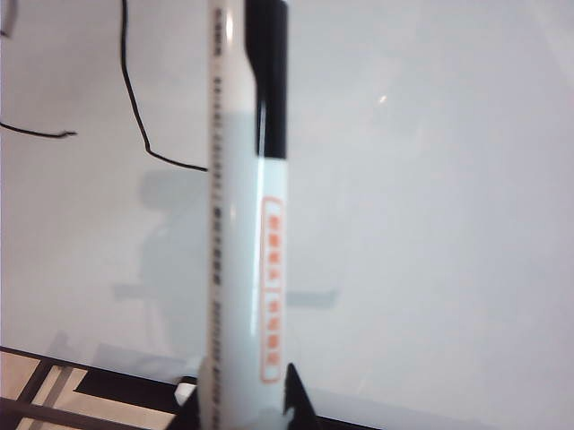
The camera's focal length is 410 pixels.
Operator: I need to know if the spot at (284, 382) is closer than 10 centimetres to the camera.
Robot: yes
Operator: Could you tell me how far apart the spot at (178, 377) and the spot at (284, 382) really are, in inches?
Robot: About 21.8 inches apart.
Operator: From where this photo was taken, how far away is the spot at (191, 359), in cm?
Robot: About 55.3 centimetres.
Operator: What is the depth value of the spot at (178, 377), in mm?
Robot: Roughly 576 millimetres.
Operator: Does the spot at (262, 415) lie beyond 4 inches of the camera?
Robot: no
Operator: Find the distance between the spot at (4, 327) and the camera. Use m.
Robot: Depth: 0.600 metres.
